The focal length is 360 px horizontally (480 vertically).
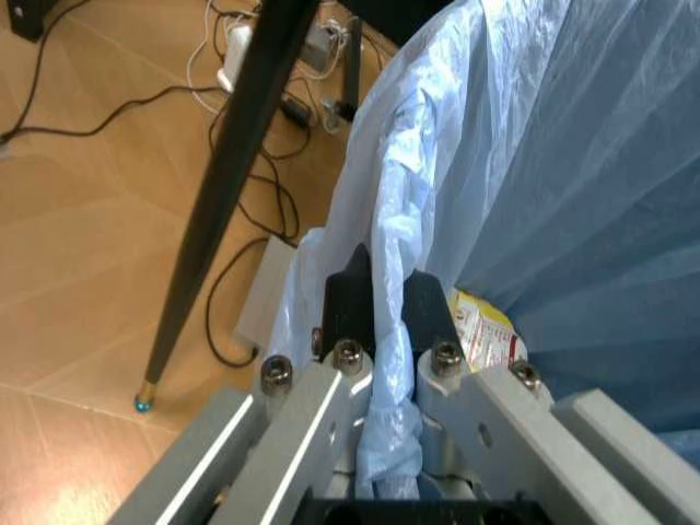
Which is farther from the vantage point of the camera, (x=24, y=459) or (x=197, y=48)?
(x=197, y=48)

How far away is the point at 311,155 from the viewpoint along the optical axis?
4.151ft

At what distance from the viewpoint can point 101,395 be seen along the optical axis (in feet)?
2.255

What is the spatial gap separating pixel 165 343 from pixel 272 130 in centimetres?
78.6

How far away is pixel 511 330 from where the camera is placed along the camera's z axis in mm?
236

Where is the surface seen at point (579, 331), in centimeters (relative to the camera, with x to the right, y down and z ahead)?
(14.3, 3.1, 21.9)

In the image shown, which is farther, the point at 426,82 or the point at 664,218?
the point at 664,218

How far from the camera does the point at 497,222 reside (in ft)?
0.701

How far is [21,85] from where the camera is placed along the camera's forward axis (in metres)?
0.870

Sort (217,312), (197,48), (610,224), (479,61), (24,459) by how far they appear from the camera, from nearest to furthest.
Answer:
(479,61)
(610,224)
(24,459)
(217,312)
(197,48)

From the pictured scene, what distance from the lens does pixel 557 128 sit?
0.180m

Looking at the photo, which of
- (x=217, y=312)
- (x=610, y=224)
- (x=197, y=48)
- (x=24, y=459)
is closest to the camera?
(x=610, y=224)

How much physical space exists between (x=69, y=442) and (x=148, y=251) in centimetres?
34.0

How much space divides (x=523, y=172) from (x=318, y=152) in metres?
1.149

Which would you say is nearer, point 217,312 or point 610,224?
point 610,224

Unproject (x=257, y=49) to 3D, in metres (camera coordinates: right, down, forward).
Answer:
(-0.083, -0.147, 0.322)

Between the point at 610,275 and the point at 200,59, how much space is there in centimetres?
130.8

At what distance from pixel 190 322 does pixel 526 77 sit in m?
0.817

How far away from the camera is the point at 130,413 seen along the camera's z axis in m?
0.698

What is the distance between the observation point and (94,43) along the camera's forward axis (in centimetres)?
102.7

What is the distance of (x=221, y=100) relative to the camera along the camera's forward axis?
116.5 cm

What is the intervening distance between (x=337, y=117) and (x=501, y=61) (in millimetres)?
1214

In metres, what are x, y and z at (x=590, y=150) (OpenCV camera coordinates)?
(0.123, -0.044, 0.180)
